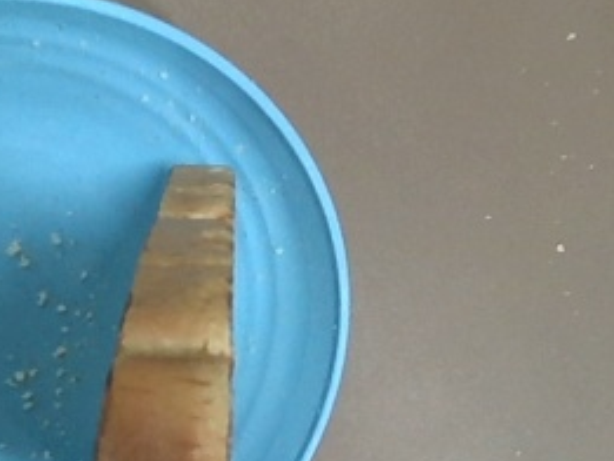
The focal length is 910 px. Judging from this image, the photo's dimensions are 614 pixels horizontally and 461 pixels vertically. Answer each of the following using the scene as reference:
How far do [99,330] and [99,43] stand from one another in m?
0.080

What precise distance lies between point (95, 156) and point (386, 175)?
9.8 cm

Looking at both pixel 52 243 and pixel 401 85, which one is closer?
pixel 52 243

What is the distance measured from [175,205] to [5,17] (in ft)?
0.200

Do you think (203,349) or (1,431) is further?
(1,431)

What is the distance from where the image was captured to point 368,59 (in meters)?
0.269

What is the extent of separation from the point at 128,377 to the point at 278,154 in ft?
0.395

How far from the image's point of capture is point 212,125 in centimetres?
23.4

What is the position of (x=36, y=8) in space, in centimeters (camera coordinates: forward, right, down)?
(19.9, -6.0, -4.9)

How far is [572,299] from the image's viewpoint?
1.142 ft

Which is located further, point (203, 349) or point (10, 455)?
point (10, 455)

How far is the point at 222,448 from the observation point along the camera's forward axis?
12.5 cm

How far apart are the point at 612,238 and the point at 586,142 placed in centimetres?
4.4

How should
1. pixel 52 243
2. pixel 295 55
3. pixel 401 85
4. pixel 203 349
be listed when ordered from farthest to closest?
pixel 401 85 → pixel 295 55 → pixel 52 243 → pixel 203 349

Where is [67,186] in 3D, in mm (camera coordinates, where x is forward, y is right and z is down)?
(229, -62, -11)

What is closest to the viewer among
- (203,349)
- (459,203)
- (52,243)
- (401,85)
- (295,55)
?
(203,349)

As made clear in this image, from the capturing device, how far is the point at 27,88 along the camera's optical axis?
215mm

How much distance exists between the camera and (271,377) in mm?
272

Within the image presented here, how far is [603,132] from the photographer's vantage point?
1.066ft

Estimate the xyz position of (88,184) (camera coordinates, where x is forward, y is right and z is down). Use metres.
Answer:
(0.231, -0.057, -0.012)

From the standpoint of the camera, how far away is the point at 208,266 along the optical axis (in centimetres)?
16.0

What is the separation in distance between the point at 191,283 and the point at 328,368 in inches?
4.96

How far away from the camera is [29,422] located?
0.806 ft
